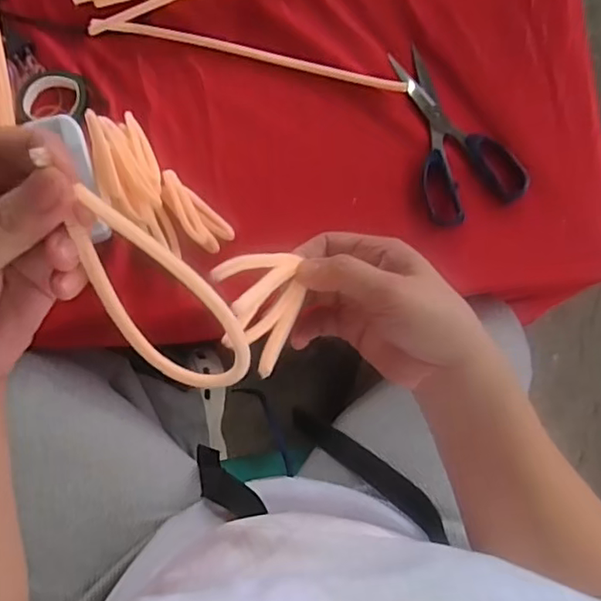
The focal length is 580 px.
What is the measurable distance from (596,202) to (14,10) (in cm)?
57.5

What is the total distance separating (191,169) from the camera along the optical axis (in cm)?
55.0

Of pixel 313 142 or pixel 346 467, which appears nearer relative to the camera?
pixel 346 467

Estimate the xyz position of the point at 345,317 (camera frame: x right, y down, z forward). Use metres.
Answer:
(0.030, 0.015, 0.393)

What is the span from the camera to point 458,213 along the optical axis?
55.7 cm

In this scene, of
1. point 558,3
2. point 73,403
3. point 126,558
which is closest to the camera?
point 126,558

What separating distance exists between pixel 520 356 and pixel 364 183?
0.237 m

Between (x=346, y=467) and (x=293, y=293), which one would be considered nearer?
(x=293, y=293)

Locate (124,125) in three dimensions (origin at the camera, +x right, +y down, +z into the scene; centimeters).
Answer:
(-15.9, -15.2, 53.5)

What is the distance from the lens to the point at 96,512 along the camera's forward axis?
0.440m

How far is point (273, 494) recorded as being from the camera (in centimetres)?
41.3

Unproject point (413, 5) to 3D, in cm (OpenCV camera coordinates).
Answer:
(10.8, -27.9, 60.8)

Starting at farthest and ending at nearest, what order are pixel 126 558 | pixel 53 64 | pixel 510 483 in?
pixel 53 64, pixel 126 558, pixel 510 483

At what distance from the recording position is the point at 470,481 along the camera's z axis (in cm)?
35.7

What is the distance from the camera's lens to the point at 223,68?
57.7 cm

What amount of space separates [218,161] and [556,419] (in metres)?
0.835

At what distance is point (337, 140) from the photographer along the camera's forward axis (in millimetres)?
574

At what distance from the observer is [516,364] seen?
600mm

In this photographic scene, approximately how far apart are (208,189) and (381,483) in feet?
1.002

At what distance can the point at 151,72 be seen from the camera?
1.856 feet

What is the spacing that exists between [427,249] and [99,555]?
1.289ft

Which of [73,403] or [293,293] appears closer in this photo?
[293,293]

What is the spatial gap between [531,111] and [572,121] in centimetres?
4.0
